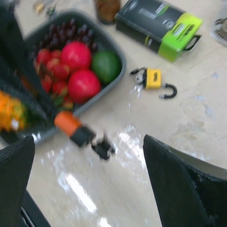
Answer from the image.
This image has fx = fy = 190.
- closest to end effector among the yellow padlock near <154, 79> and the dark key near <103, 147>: the dark key
